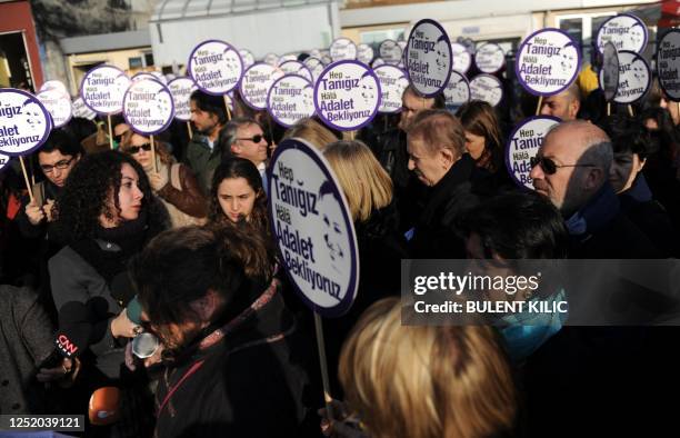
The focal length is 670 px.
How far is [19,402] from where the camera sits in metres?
2.87

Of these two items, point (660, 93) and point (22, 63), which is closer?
point (660, 93)

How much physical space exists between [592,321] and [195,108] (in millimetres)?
5756

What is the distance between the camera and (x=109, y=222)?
3209 millimetres

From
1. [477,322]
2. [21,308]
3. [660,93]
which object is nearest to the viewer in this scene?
[477,322]

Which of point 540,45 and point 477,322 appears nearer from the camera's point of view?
point 477,322

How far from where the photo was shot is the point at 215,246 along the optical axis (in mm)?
2000

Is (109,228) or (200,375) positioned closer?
(200,375)

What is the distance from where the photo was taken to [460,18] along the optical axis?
73.3ft

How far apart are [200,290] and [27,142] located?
3.55 meters

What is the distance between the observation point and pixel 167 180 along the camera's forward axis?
4.71 meters

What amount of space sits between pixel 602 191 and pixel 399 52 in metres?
12.0

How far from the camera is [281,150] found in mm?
2025

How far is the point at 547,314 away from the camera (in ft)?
6.63

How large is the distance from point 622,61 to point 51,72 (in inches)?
851

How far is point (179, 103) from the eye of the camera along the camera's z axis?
903cm

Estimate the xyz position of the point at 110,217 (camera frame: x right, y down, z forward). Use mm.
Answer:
(-1108, -8, 3219)

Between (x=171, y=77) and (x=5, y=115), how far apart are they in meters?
7.78

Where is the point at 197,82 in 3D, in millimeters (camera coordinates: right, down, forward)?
(-1719, -1639, 8023)

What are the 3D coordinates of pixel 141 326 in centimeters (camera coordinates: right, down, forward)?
(-78, 42, 262)

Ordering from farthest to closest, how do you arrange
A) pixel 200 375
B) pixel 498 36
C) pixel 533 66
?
pixel 498 36, pixel 533 66, pixel 200 375

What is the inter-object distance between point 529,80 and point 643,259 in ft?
12.1

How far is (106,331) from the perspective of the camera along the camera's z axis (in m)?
2.82
